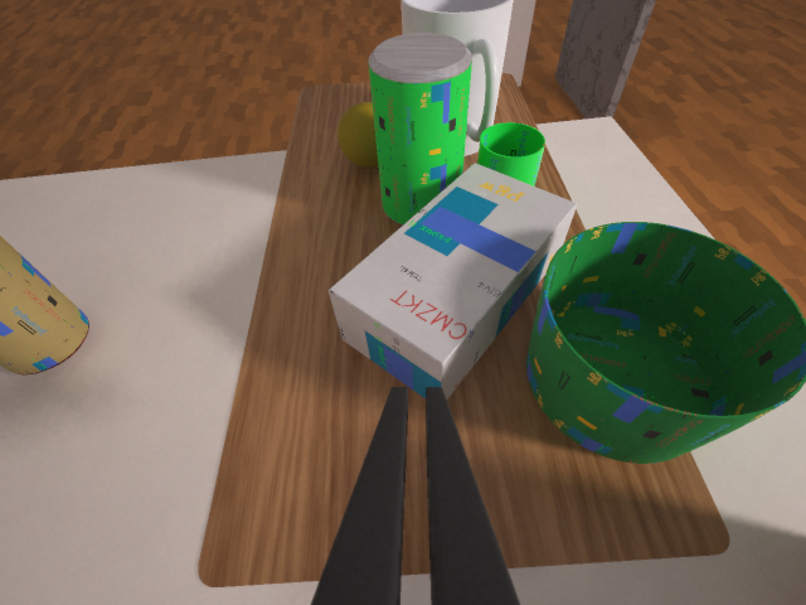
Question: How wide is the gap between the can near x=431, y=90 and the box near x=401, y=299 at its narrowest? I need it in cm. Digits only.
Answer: 0.8

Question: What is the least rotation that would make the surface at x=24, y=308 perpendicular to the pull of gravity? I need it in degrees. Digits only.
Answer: 90

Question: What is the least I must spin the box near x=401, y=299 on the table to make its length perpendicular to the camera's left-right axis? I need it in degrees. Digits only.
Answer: 42

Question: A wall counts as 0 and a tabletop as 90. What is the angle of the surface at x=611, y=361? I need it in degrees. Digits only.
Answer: 90

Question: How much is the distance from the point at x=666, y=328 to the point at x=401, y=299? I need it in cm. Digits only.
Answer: 17.5

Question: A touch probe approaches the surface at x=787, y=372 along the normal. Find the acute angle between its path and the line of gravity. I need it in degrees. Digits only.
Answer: 87

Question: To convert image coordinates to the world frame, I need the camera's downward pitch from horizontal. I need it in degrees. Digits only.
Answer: 52

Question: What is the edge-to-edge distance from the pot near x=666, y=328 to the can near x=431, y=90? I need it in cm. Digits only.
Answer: 11.0

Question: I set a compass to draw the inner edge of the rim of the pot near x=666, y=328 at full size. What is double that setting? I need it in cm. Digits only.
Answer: 11.2

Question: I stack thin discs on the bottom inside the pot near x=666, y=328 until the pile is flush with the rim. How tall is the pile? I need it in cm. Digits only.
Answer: 7.0

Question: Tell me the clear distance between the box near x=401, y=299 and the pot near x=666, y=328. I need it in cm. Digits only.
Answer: 1.5

